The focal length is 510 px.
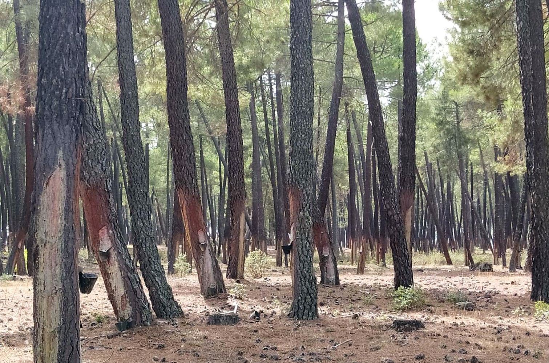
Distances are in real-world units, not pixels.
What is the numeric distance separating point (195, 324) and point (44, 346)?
9.73 ft

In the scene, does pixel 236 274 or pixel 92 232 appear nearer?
pixel 92 232

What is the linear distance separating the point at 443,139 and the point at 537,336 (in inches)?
740

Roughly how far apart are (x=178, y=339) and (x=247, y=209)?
2165cm

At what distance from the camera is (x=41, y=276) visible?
3811mm

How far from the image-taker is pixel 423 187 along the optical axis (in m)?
19.3

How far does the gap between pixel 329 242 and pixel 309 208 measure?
173 inches

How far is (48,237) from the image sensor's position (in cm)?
382

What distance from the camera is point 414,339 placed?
5.53m

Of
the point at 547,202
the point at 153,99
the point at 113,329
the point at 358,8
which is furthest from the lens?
the point at 153,99

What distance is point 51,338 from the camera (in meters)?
3.83

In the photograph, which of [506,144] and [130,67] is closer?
[130,67]

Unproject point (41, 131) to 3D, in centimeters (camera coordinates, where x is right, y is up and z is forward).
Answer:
(-181, 39, 393)

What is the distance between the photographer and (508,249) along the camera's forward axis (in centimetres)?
3312

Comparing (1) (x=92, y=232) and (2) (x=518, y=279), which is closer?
(1) (x=92, y=232)

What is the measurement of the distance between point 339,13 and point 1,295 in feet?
31.8

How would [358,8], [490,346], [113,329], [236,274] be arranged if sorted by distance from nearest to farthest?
[490,346]
[113,329]
[358,8]
[236,274]

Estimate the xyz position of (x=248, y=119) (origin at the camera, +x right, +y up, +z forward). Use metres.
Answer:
(-1.12, 2.70, 22.06)

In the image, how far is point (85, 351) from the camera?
5332 mm

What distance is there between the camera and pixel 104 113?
2352 cm

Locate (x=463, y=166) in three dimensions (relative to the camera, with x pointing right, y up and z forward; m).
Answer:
(8.11, 0.63, 21.75)

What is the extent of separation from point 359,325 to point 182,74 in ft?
16.1

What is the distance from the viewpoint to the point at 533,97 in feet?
25.6
